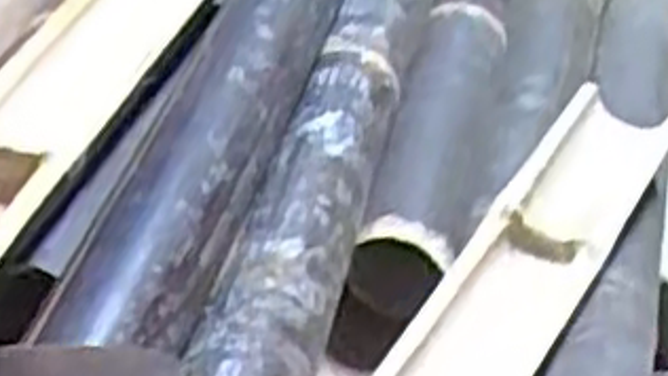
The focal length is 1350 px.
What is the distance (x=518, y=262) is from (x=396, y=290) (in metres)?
0.068

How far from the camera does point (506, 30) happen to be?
930mm

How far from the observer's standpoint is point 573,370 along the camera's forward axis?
690mm

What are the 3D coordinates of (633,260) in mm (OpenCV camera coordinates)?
(165, 40, 755)

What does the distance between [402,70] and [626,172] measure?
5.62 inches

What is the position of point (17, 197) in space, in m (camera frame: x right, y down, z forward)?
(-0.149, 0.004, 0.632)

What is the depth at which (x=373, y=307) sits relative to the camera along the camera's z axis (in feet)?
2.383

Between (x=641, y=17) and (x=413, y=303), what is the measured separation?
0.393 m

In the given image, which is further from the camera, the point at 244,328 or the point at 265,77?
the point at 265,77

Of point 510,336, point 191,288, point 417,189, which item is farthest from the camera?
point 417,189

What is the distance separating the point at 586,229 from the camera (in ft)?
2.472

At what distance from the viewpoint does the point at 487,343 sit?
0.692m

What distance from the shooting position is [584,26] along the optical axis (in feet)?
3.312

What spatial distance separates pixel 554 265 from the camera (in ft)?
2.411

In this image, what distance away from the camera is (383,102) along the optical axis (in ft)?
2.534

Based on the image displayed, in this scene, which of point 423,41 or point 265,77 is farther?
point 423,41

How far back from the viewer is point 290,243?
25.52 inches

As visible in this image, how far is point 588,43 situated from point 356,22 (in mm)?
257

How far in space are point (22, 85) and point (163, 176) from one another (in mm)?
123

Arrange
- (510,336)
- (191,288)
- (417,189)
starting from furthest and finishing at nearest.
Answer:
(417,189) → (510,336) → (191,288)

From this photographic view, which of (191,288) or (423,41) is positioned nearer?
(191,288)

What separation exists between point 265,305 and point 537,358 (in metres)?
0.163

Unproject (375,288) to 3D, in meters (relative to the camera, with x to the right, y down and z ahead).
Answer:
(0.022, 0.054, 0.724)
